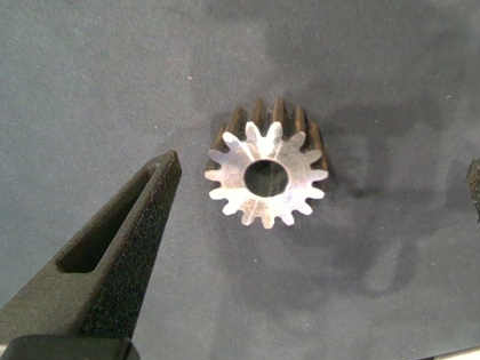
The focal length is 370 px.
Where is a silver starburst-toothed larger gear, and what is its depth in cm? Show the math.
Pixel: (265, 168)
Edge pixels: (256, 217), (282, 100)
Apparent span = sqrt((282 - 256)**2 + (217 - 100)**2) = 120 px
Actual span ~ 4.4 cm
Depth = focal length * actual span / apparent span = 370 * 4.4 / 120 = 13.6 cm
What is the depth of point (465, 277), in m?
0.18
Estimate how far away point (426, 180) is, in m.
0.16
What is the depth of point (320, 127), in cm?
14.5
